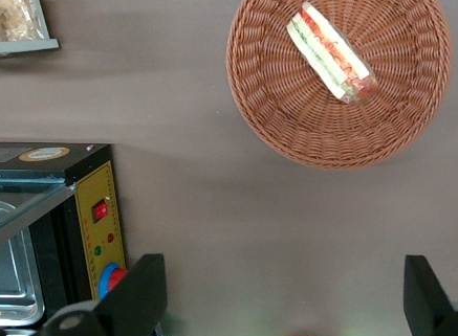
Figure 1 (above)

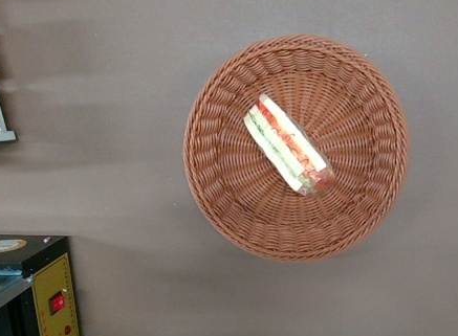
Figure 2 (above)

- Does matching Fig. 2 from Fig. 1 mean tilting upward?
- yes
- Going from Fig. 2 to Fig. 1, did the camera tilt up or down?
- down
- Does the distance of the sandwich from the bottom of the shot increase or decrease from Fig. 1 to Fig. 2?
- decrease
